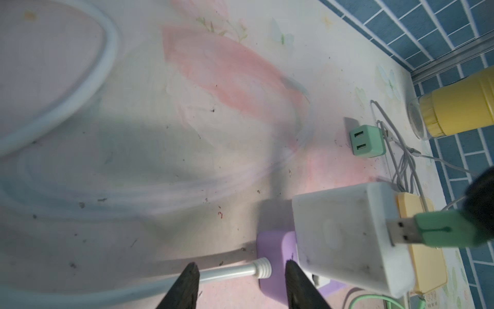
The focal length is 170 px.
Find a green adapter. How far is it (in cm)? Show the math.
Location: (366, 136)
Endpoints: (351, 144), (383, 137)
Apparent size = sqrt((383 - 351)^2 + (144 - 137)^2) = 33 px
Actual size: about 4.9 cm
Depth = focal length * actual size / apparent size = 170 * 4.9 / 33 = 25.2 cm
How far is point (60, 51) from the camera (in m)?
0.103
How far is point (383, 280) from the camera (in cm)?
8.6
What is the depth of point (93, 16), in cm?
11.5
